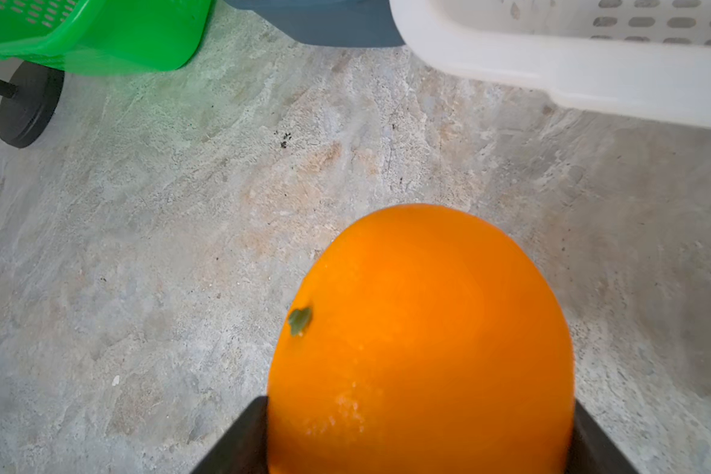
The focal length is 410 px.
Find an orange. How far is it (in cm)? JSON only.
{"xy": [421, 380], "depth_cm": 7.2}
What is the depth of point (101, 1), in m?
0.279
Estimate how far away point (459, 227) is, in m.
0.087
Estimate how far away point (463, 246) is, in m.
0.083
